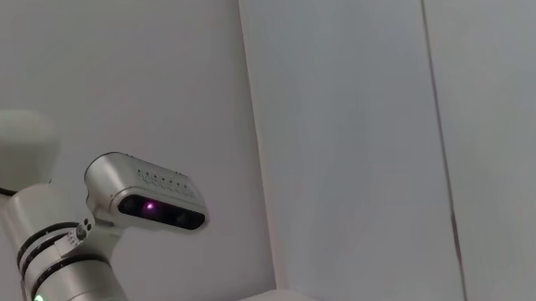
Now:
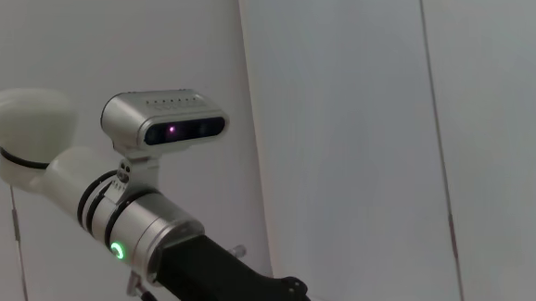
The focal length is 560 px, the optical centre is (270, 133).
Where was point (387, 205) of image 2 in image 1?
[388, 204]
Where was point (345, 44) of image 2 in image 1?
[343, 41]
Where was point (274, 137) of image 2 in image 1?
[274, 135]
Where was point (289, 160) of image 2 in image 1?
[289, 159]
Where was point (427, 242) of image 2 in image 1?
[430, 242]
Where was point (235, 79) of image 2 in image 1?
[233, 76]
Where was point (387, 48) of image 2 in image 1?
[386, 44]
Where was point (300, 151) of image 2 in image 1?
[300, 149]
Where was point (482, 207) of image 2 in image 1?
[485, 207]
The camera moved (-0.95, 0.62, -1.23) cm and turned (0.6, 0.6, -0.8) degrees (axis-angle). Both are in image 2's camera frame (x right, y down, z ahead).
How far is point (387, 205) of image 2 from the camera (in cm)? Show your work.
Match in image 1: (388, 204)
Lens distortion: small
With the camera's turn undone = (388, 204) rotated by (-0.6, -0.6, 0.8) degrees = (381, 211)
Parallax in x = 381 - 387 = -6 px, too small to triangulate
Estimated depth ≈ 62.8 cm
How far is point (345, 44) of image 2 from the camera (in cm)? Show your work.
Match in image 1: (343, 41)
Lens distortion: small
With the camera's turn undone = (343, 41) rotated by (-0.6, -0.6, 0.8) degrees = (338, 48)
Parallax in x = 338 - 345 = -7 px, too small to triangulate
Estimated depth ≈ 65.9 cm
